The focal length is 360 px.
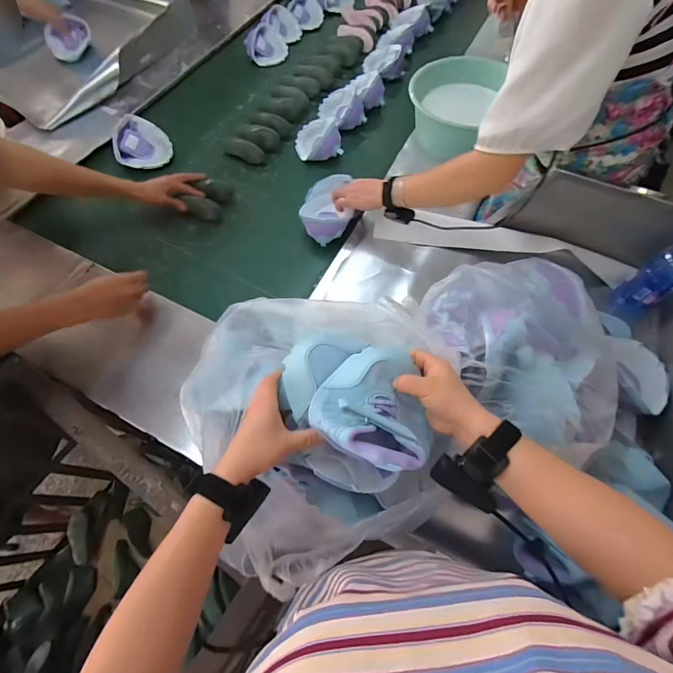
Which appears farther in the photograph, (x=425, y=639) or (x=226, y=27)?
(x=226, y=27)

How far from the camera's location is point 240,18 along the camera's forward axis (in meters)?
1.532

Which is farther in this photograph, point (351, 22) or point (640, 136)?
point (351, 22)

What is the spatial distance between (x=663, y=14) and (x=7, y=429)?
51.99 inches

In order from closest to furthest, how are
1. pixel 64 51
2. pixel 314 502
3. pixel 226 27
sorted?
pixel 314 502, pixel 64 51, pixel 226 27

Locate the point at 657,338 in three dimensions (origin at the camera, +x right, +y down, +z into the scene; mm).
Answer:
(663, 4, 735)

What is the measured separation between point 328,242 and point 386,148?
0.405m

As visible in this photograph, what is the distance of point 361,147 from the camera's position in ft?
3.434

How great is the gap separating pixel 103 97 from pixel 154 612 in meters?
1.340

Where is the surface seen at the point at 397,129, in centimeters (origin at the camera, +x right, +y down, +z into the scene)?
(18.7, -63.2, 108.5)

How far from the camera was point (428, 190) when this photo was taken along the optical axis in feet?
2.247

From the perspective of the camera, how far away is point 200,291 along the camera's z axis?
803 millimetres

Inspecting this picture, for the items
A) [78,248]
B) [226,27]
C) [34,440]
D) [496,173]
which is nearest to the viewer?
[496,173]

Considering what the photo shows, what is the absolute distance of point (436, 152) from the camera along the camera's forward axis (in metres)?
1.021

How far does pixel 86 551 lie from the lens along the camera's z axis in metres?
0.992

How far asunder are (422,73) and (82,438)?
3.709ft

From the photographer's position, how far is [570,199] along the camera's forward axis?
0.691 metres

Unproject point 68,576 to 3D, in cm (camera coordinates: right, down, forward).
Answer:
(-74.2, 66.7, 98.8)

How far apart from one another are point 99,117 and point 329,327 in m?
1.108

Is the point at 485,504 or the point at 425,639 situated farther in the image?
the point at 485,504

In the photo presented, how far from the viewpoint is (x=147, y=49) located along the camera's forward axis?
3.866 ft

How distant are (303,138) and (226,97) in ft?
1.184

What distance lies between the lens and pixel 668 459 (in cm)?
58.7
